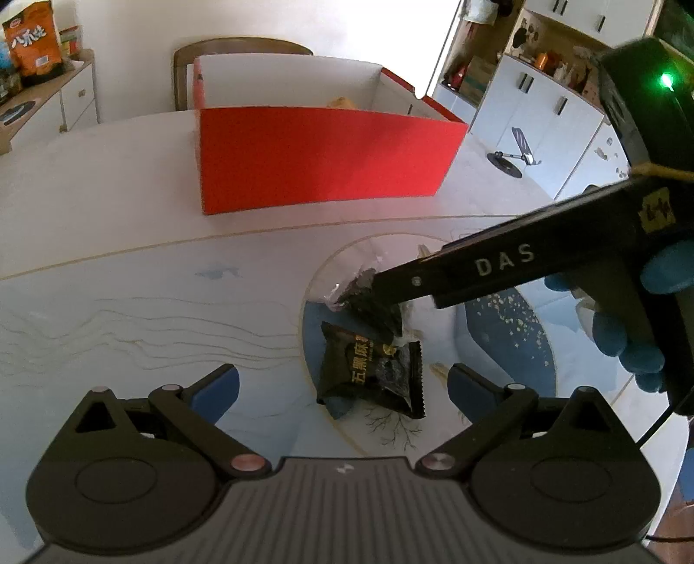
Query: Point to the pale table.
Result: column 109, row 182
